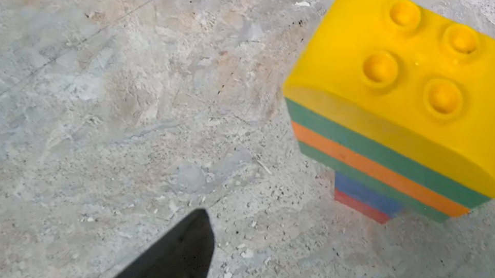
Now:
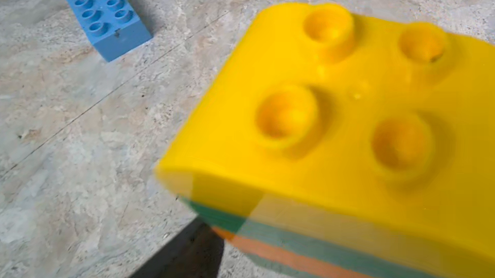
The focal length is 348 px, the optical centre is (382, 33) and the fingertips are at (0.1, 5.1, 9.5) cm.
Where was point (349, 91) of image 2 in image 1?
[412, 59]
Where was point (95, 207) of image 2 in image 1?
[153, 86]
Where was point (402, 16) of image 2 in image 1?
out of view
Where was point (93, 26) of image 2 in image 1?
out of view
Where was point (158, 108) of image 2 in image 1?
[204, 15]
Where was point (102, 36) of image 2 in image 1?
out of view
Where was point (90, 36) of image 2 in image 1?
out of view
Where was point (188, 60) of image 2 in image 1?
out of view
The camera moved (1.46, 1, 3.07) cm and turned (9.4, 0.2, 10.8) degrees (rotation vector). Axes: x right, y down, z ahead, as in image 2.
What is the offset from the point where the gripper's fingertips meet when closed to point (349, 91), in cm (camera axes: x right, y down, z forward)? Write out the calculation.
In image 1: (412, 59)
Lens distortion: small
Corrected for the turn = (412, 59) rotated by (-9.4, -0.2, -10.8) degrees = (421, 111)
Parallax in x = 421 - 349 = 72 px
Pixels from centre = 421 - 382 = 39 px
Depth = (focal length · move right - pixels from centre · move ahead) / parallax = (348 · 1.46 - 39 · 3.07) / 72 = (508.08 - 119.73) / 72 = 388.35 / 72 = 5.4 cm
Right of the camera = (x - centre x) · depth / focal length = (349 - 382) · 5.4 / 348 = -0.5 cm
Down from the camera = (y - centre y) · depth / focal length = (91 - 33) · 5.4 / 348 = 0.9 cm
Offset = (right, down, depth) - fingertips = (-0.5, 0.9, 5.4) - (0.1, 5.1, 9.5) = (-0.6, -4.2, -4.1) cm
Between the fingers? no
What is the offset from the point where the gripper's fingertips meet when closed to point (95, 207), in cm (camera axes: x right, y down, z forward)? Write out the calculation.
In image 1: (153, 86)
Lens distortion: small
Corrected for the turn = (153, 86) rotated by (-9.4, -0.2, -10.8) degrees = (160, 192)
Parallax in x = 160 - 95 = 65 px
Pixels from centre = 160 - 382 = -222 px
Depth = (focal length · move right - pixels from centre · move ahead) / parallax = (348 · 1.46 - (-222) · 3.07) / 65 = (508.08 - (-681.54)) / 65 = 1189.62 / 65 = 18.3 cm
Right of the camera ≈ -15.1 cm
Down from the camera ≈ 8.6 cm
Offset = (right, down, depth) - fingertips = (-15.1, 8.6, 18.3) - (0.1, 5.1, 9.5) = (-15.2, 3.5, 8.8) cm
Between the fingers? no
